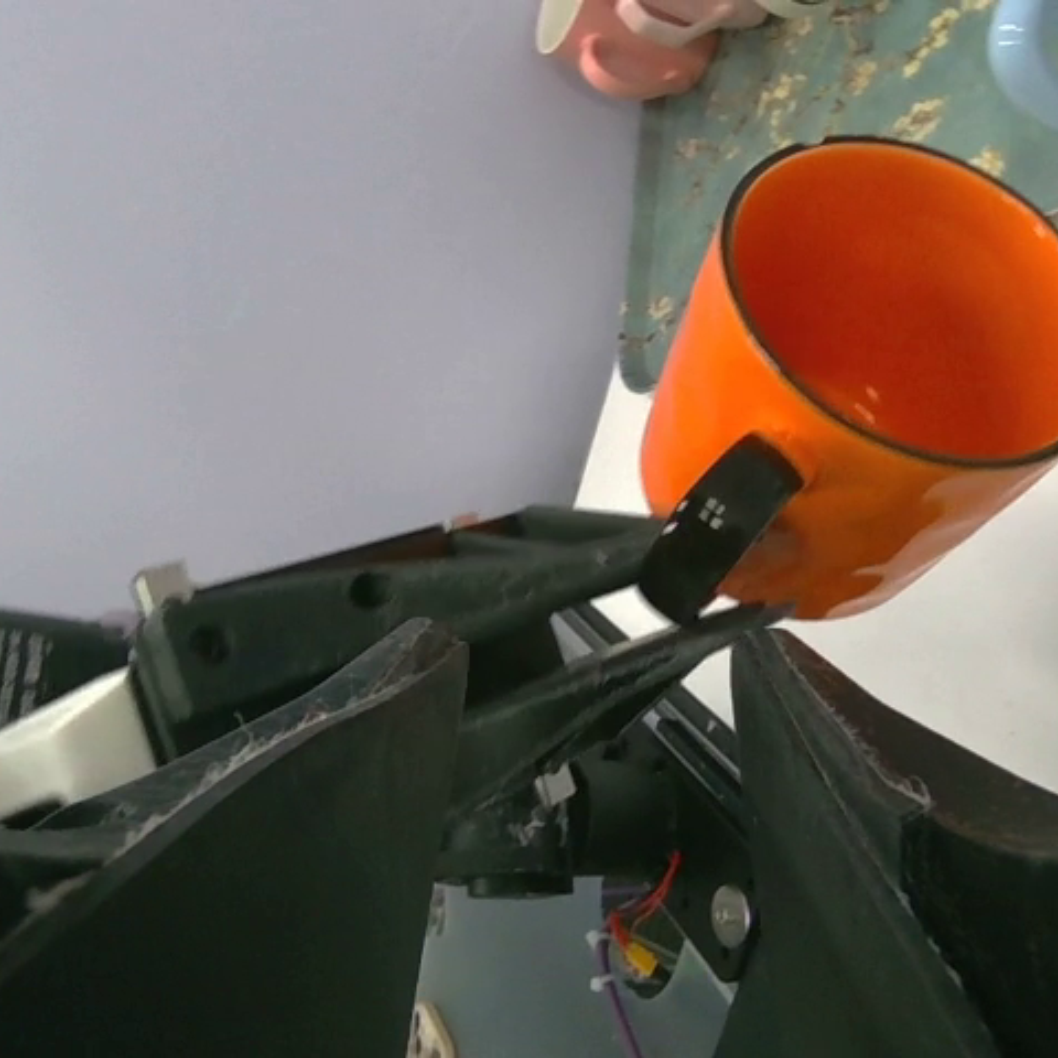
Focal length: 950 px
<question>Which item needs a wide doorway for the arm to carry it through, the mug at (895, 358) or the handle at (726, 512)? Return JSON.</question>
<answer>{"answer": "the mug"}</answer>
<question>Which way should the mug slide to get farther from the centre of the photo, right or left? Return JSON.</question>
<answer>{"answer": "right"}</answer>
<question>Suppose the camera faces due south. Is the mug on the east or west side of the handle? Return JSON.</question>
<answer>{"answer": "west"}</answer>
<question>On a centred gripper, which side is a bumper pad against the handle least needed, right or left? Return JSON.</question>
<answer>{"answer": "left"}</answer>
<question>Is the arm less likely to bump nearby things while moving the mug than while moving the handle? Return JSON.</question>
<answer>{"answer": "no"}</answer>
